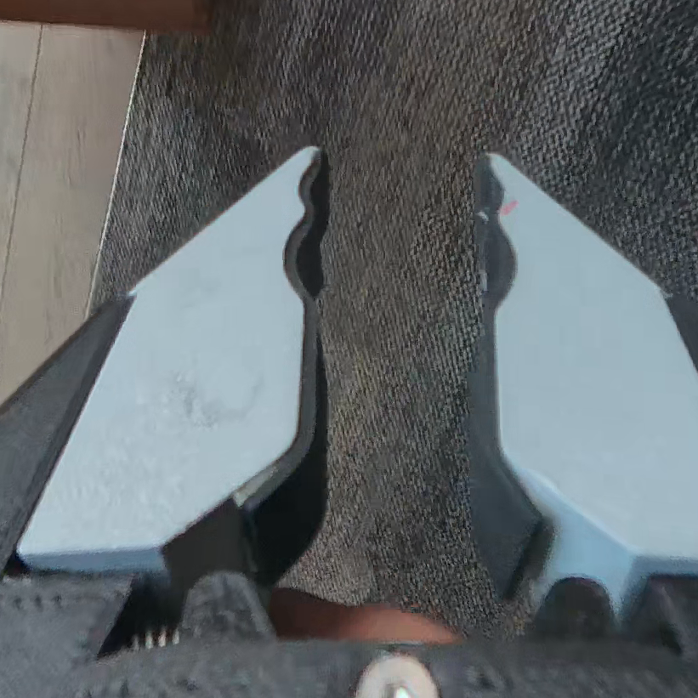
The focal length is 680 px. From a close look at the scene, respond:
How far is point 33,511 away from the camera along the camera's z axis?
0.07 meters

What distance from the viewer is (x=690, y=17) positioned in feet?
1.66

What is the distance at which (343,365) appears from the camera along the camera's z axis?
0.81 m

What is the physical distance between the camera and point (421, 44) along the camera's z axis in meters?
0.62

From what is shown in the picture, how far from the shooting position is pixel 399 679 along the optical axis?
0.06 m

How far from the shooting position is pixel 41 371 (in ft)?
0.29

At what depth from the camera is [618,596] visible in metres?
0.07

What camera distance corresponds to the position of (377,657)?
0.06m
